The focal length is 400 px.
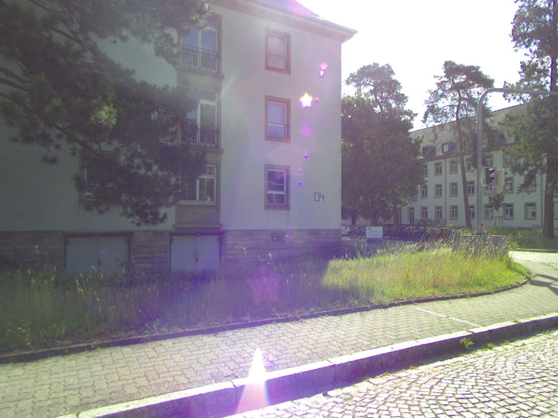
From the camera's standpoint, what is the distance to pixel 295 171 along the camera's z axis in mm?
21483

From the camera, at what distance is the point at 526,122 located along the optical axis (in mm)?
25986

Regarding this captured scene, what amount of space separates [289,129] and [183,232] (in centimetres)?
758

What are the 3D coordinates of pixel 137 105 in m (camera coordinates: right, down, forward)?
(-3.14, -2.23, 9.04)

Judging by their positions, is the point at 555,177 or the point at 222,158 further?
the point at 555,177

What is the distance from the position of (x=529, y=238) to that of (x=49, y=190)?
26877 mm

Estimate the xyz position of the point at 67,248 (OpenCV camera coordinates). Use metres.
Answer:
(-8.63, 1.55, 16.63)

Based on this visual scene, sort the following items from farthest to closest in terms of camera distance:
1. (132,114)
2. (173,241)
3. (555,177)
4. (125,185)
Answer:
(555,177), (173,241), (125,185), (132,114)

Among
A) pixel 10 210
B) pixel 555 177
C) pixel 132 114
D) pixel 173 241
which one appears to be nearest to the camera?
pixel 132 114

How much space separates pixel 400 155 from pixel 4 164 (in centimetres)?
2846

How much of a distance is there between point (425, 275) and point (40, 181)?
14.7 metres

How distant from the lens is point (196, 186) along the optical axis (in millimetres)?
22900

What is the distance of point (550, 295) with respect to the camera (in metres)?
7.61

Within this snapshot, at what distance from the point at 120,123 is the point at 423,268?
727 centimetres

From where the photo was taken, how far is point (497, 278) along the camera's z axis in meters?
9.14

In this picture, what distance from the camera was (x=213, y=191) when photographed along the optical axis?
19406 mm

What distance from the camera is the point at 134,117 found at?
30.1ft

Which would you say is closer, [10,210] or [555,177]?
[10,210]

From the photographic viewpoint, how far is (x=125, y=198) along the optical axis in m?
12.3

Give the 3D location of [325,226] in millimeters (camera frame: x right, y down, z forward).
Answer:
(2609, 960, 22319)

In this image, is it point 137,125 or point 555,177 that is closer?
point 137,125

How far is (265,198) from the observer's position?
816 inches

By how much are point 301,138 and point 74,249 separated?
1209 centimetres
